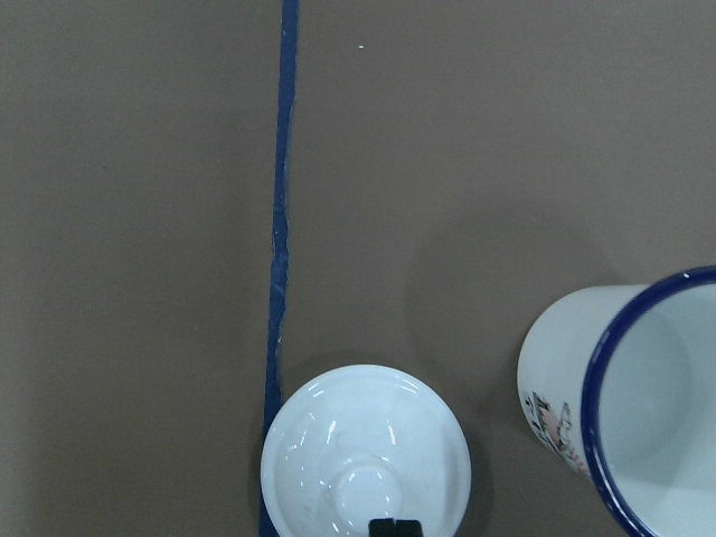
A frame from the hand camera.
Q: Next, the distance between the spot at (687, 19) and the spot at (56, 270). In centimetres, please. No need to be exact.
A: Close to 38 cm.
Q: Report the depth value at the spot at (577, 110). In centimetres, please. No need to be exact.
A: 29 cm, roughly.
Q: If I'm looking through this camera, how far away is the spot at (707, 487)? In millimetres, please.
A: It's 234 mm away.
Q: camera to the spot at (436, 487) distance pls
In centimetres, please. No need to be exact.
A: It's 26 cm away.
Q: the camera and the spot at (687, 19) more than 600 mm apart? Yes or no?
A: no
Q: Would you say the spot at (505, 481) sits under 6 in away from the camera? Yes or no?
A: no
